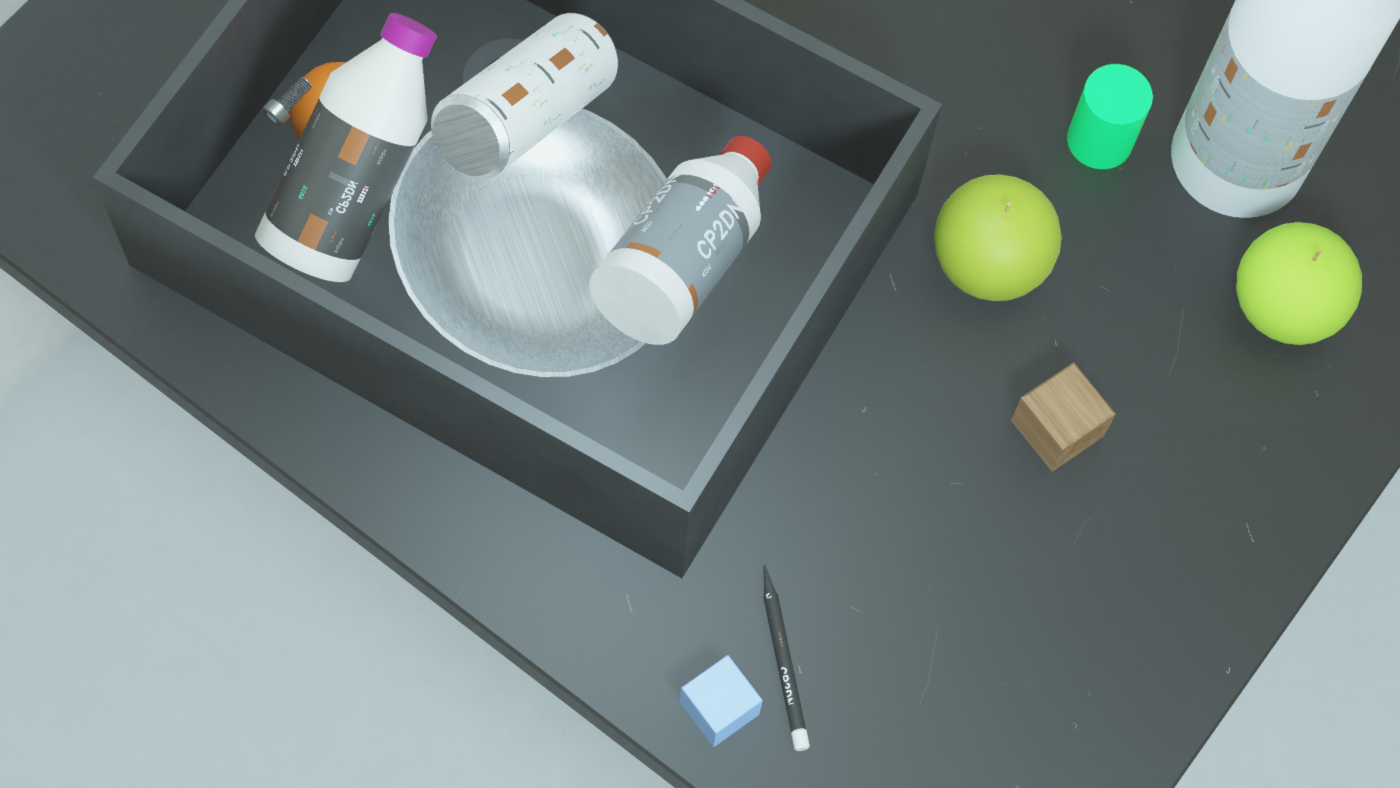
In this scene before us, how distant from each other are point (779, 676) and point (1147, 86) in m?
0.439

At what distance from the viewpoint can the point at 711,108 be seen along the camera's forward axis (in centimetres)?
158.1

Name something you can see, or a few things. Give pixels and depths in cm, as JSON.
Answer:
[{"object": "cube", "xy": [720, 701], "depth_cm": 140.1}, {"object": "bottle", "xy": [350, 155], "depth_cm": 140.5}]

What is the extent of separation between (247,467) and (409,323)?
2.635ft

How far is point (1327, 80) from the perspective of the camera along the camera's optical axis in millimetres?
1406

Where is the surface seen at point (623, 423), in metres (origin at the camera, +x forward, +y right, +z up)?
(1.496, -0.047, -0.018)

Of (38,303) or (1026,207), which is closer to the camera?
(1026,207)

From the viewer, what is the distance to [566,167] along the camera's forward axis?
1.510m

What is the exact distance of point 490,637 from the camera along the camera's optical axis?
4.766ft

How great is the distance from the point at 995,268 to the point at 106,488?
1077 millimetres

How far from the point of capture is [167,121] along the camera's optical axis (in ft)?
4.746

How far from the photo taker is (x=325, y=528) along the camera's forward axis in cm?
225.4

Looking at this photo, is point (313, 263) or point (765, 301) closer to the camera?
point (313, 263)

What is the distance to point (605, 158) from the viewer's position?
1.508 metres

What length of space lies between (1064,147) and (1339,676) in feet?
2.798

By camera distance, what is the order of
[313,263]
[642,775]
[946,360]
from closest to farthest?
[313,263] → [946,360] → [642,775]

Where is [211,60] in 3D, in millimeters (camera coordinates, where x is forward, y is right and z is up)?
(1460, -292, 199)

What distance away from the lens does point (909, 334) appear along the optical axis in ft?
5.017
